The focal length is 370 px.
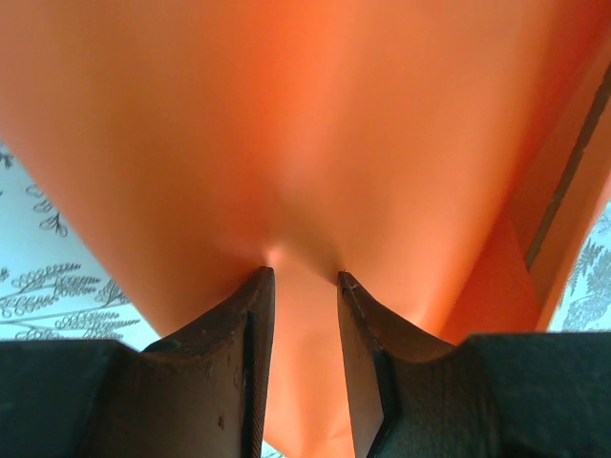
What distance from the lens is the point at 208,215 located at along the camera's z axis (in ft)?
0.418

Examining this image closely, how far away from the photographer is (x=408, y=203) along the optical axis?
0.518 feet

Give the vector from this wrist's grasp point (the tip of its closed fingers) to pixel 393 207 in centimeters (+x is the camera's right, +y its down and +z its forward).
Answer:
(3.7, -2.8, 0.7)

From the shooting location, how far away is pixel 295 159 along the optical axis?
13.0 centimetres

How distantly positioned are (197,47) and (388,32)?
0.201 ft

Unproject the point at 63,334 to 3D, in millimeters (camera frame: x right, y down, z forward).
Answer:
(-80, 35, 125)

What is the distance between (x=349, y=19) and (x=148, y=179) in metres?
0.079

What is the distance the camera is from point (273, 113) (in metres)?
0.120

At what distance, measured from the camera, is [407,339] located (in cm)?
7.8

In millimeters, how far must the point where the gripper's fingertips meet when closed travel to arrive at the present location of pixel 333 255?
16

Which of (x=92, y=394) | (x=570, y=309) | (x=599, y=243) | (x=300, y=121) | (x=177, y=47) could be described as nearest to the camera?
(x=92, y=394)

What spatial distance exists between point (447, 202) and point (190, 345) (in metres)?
0.131

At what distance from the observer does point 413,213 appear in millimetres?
162

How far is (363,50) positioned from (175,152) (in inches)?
2.69

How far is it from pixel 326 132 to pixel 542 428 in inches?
4.44

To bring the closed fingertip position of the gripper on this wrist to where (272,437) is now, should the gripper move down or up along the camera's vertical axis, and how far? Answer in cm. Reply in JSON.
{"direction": "down", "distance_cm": 8.8}

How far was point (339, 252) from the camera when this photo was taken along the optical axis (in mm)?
156

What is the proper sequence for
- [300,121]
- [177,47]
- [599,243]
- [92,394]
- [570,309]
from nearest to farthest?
[92,394]
[177,47]
[300,121]
[599,243]
[570,309]

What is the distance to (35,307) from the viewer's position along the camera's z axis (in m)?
0.117

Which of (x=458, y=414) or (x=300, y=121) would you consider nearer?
(x=458, y=414)

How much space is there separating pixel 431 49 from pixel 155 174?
0.102 meters

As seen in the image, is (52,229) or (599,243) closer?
(52,229)

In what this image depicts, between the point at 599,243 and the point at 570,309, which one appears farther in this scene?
the point at 570,309

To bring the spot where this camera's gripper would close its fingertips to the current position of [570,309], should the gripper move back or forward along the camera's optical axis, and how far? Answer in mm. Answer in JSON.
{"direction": "forward", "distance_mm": 208}

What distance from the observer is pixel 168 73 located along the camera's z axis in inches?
4.09

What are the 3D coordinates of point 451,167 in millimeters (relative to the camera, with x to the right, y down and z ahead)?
(63, -26, 157)

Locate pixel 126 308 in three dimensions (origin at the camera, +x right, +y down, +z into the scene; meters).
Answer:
(-0.063, 0.028, 0.133)
